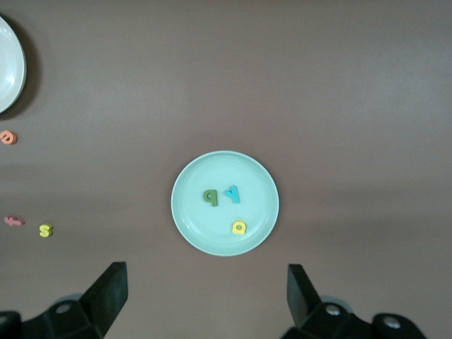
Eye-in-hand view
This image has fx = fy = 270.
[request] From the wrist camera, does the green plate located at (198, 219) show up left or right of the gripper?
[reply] left
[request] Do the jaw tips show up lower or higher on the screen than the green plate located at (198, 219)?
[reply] lower
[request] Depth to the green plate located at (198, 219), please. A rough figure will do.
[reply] roughly 53 centimeters
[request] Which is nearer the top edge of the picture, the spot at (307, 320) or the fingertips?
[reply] the fingertips
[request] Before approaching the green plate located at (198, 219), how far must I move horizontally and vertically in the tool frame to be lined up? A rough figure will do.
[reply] left: 4 centimeters, down: 8 centimeters
